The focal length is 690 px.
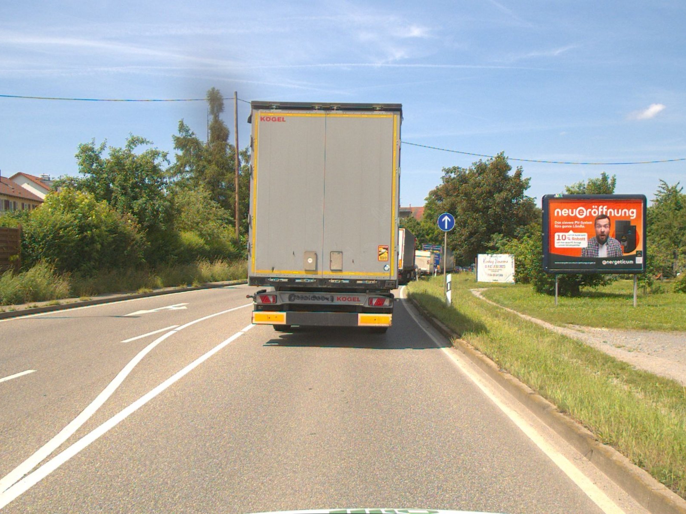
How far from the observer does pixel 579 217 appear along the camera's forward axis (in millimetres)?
26005

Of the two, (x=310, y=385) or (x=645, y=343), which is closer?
(x=310, y=385)

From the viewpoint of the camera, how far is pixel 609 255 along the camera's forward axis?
85.2 feet

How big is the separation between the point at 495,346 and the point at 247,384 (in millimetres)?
4335

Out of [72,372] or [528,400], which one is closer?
[528,400]

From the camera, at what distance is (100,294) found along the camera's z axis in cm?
2350

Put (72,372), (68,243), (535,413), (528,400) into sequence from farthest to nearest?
1. (68,243)
2. (72,372)
3. (528,400)
4. (535,413)

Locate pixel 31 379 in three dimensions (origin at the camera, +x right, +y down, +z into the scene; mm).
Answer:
(-3787, 1421, 8441)

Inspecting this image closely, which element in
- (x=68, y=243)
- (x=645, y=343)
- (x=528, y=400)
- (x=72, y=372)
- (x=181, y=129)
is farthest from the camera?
(x=181, y=129)

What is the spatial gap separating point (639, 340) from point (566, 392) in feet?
38.7

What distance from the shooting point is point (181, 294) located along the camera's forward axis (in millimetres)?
25928

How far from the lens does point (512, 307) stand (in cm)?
2677

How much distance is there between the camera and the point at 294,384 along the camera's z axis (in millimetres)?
8434

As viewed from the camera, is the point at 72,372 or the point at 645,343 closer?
the point at 72,372

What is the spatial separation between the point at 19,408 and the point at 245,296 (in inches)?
754

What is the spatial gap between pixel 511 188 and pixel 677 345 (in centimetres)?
3318

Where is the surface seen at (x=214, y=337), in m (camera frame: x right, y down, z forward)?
(-2.43, 1.45, 13.08)

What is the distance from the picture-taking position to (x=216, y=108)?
57026 millimetres

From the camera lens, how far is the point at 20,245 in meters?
20.9

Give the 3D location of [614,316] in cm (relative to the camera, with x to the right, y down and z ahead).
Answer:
(877, 183, 2234)

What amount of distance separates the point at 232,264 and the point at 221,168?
48.0 ft

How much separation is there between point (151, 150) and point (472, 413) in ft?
86.9

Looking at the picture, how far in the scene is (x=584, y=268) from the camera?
85.0 feet
